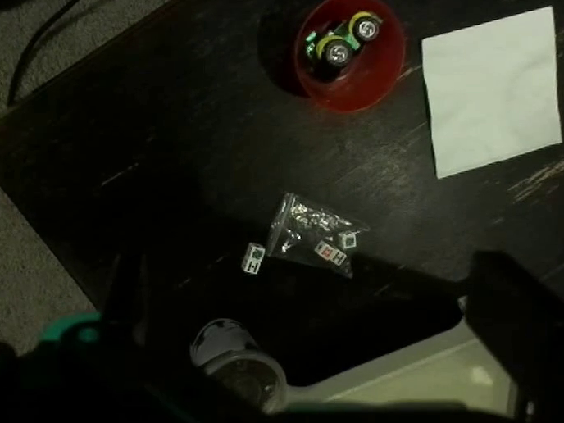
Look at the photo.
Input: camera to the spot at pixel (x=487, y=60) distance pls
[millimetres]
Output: Around 729 millimetres.
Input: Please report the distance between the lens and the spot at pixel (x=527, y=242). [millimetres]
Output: Around 817 millimetres.
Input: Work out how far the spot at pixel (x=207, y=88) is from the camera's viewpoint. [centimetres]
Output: Around 64.7 centimetres.
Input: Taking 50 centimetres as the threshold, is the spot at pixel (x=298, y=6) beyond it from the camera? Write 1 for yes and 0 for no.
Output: 1
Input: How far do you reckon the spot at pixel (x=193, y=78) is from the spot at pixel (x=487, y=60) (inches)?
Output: Around 13.4 inches.
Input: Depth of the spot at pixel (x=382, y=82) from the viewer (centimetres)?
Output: Around 68.3 centimetres.
